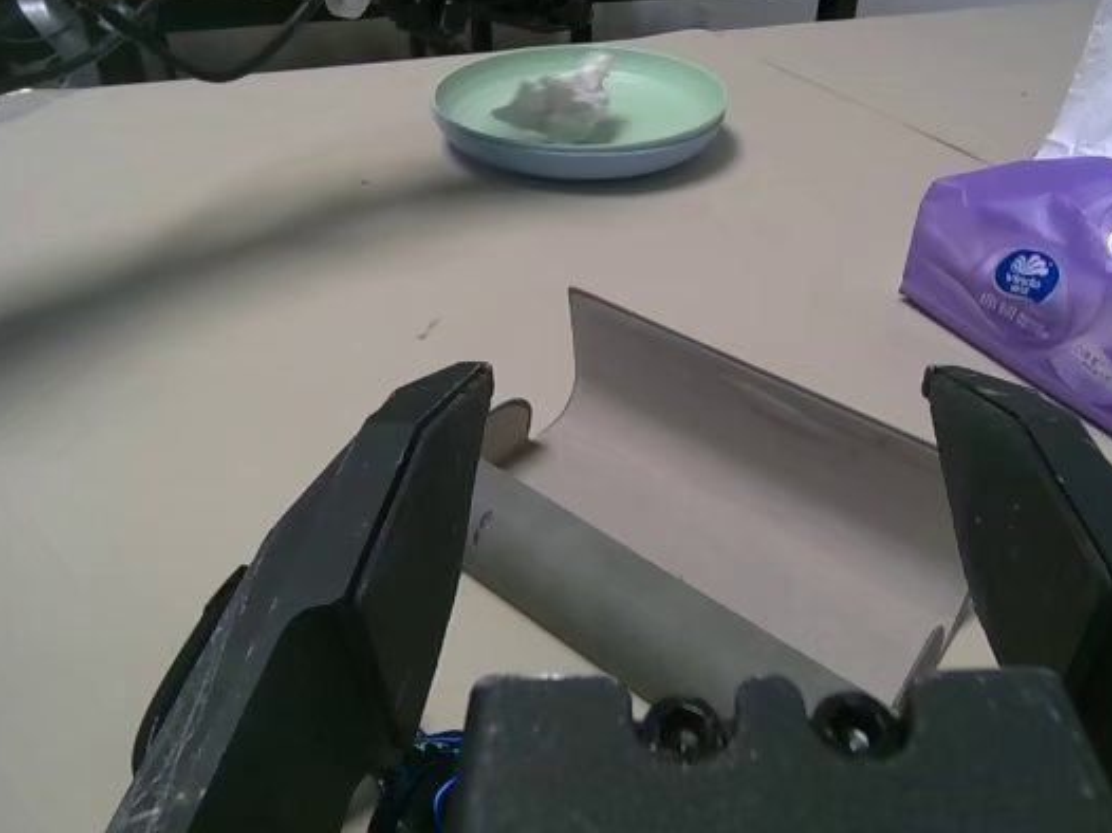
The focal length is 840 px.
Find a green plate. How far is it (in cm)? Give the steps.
Pixel: (666, 102)
Opposite edges: (437, 88), (724, 108)
Span in pixels = sqrt((724 - 437)^2 + (108 - 88)^2) = 288 px
Actual span: about 18.8 cm
Distance = focal length * actual span / span in pixels = 840 * 18.8 / 288 = 54.8 cm
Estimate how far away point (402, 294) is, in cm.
38.0
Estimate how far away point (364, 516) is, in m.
0.09
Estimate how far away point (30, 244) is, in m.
0.40
